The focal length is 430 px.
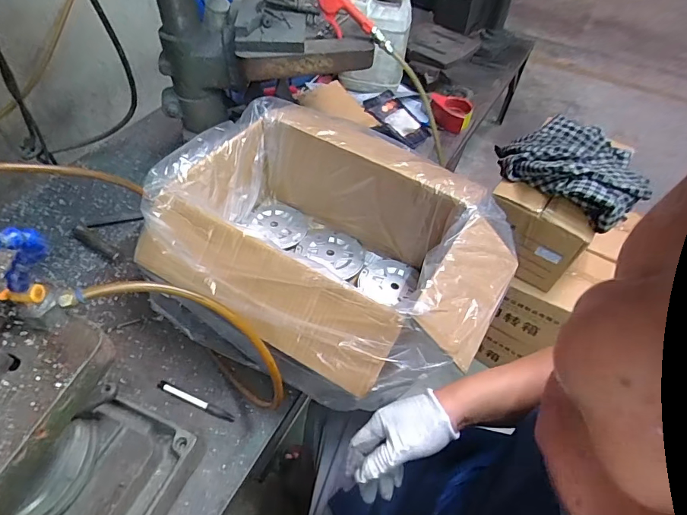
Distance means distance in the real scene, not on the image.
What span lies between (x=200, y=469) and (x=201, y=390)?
0.119 m

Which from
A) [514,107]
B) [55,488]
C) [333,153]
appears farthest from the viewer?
[514,107]

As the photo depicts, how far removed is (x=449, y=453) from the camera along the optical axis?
46.5 centimetres

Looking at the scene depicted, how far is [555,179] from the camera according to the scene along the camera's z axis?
37.94 inches

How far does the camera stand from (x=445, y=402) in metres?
0.462

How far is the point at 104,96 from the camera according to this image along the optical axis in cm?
123.3

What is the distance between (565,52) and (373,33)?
217.8cm

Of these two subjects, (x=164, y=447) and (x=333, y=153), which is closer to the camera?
(x=164, y=447)

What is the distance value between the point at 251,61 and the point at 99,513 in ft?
2.403

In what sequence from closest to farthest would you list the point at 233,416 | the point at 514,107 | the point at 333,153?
the point at 233,416
the point at 333,153
the point at 514,107

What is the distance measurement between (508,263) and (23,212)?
0.997m

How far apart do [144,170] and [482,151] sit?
1.653 m

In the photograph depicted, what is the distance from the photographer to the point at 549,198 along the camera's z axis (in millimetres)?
1002

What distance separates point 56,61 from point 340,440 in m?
1.135

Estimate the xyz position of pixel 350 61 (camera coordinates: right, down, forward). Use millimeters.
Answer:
(13, -362, 789)

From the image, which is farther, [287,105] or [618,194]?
[618,194]

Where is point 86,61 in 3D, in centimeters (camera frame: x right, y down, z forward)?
(-68.4, -52.2, 113.3)

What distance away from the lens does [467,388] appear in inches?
18.49

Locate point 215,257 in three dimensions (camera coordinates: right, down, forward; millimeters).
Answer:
(-185, 1, 617)

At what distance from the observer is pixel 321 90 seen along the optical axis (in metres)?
1.108

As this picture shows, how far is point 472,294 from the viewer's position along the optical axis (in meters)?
0.611

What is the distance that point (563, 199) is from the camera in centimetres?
98.9

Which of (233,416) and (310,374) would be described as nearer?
(310,374)
